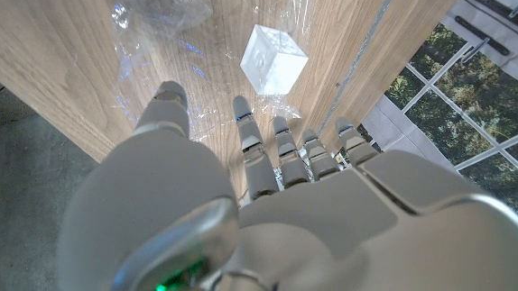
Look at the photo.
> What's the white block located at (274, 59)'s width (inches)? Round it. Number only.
3
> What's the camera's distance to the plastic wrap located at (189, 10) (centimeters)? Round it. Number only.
19
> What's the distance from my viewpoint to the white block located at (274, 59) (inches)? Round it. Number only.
9
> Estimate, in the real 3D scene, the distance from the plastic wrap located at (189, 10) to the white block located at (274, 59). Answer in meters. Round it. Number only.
0.09
